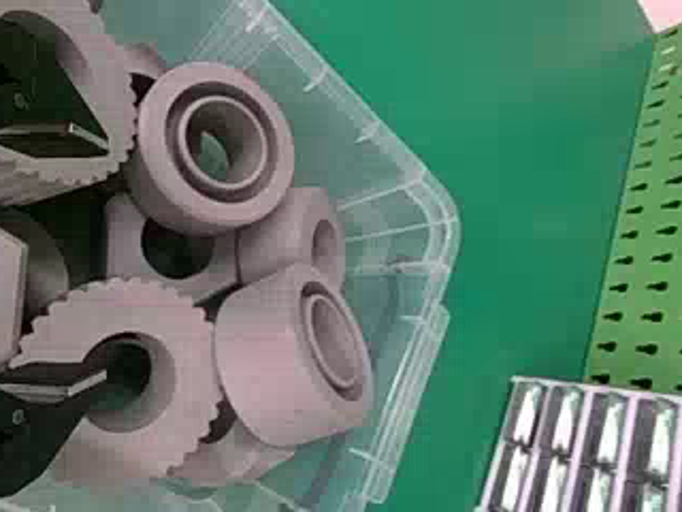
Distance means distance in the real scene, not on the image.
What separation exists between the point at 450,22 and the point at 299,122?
389mm

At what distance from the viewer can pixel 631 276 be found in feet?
2.392

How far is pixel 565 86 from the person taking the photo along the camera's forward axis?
75.7 centimetres

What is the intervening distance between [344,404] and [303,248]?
0.366ft

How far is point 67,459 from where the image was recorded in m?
0.202

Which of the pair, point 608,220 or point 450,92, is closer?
point 450,92

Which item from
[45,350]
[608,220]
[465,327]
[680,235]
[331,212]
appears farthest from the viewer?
[608,220]

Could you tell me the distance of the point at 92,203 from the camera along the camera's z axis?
0.952 ft

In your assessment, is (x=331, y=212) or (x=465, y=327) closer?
(x=331, y=212)

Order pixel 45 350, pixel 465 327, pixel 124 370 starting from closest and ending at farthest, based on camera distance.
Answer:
pixel 45 350
pixel 124 370
pixel 465 327

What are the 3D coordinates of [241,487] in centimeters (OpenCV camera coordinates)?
(-6.5, 15.1, 29.2)

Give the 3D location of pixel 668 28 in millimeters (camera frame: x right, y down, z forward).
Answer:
(672, -469, 1002)

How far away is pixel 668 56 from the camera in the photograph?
94.9 centimetres

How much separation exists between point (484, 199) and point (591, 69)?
1.328 feet

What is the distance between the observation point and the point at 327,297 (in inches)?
11.49

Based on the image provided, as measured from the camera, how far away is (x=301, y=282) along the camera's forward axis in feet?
0.870

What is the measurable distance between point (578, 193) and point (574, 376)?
0.280m

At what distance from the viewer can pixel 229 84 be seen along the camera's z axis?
26.9 centimetres

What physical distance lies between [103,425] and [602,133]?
0.864 meters

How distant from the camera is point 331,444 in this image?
0.298m

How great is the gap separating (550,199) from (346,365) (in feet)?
1.754

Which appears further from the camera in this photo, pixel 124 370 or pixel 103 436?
pixel 124 370

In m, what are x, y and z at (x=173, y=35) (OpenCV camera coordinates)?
(-0.108, -0.142, 0.289)
